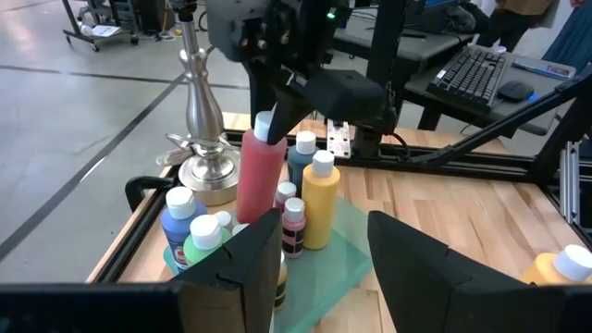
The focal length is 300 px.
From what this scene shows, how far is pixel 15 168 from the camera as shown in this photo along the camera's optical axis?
180.5 cm

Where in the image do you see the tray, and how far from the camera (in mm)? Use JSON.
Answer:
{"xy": [356, 244], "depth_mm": 480}

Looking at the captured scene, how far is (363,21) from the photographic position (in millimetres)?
1033

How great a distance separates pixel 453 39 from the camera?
3.085 ft

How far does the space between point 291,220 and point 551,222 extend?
0.489m

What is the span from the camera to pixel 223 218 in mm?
376

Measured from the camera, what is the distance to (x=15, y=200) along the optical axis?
5.314 feet

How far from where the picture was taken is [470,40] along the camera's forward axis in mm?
1042

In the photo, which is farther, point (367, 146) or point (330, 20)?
point (367, 146)

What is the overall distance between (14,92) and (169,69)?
1.270 meters

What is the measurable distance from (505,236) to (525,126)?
315 mm

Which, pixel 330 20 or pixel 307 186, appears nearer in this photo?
pixel 330 20

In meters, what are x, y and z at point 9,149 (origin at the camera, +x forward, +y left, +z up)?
(1.941, 1.891, 0.132)

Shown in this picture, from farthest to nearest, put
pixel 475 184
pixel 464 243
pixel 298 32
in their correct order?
1. pixel 475 184
2. pixel 464 243
3. pixel 298 32

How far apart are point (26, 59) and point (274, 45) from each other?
405.0cm

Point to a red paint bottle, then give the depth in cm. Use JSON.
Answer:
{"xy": [260, 176], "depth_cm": 34.6}

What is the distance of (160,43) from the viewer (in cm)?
363.7

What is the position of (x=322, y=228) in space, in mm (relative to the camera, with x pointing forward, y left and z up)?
(436, -34, -85)

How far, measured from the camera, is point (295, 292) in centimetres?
41.1
